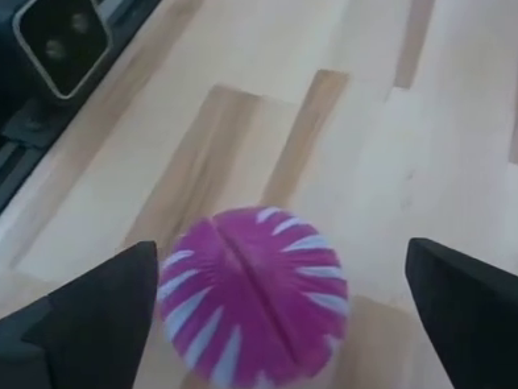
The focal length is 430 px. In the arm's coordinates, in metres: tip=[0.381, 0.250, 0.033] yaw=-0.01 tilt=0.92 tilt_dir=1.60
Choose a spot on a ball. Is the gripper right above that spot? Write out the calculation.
Ball: pixel (252, 296)
Spot straight below the gripper: (283, 259)
Offset right in the picture: about -0.008 m
Offset up in the picture: about -0.009 m
Picture right, in the arm's axes = (cos(yaw), sin(yaw)) = (cos(-0.01), sin(-0.01)) = (1.000, -0.010)
Picture up, in the arm's axes = (-sin(yaw), cos(yaw)) = (0.010, 1.000)
Move = offset right * picture right + offset up * picture up = -0.008 * (1.000, -0.010) + (-0.009) * (0.010, 1.000) = (-0.008, -0.009) m
Goal = tip + move = (0.381, 0.250) + (-0.008, -0.009) = (0.373, 0.241) m
Distance to move = sqrt((-0.008)^2 + (-0.009)^2) = 0.012 m
Lined up (within 0.02 m)? 0.012 < 0.02, so yes
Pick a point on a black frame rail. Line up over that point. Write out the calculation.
Black frame rail: pixel (34, 123)
Spot straight below the gripper: (283, 259)
Offset right in the picture: about -0.107 m
Offset up in the picture: about 0.083 m
Picture right, in the arm's axes = (cos(yaw), sin(yaw)) = (cos(-0.01), sin(-0.01)) = (1.000, -0.010)
Picture up, in the arm's axes = (-sin(yaw), cos(yaw)) = (0.010, 1.000)
Move = offset right * picture right + offset up * picture up = -0.107 * (1.000, -0.010) + 0.083 * (0.010, 1.000) = (-0.106, 0.084) m
Goal = tip + move = (0.381, 0.250) + (-0.106, 0.084) = (0.275, 0.334) m
Distance to move = sqrt((-0.106)^2 + 0.084^2) = 0.135 m
Lined up before moving (within 0.02 m)? 0.135 >= 0.02, so no
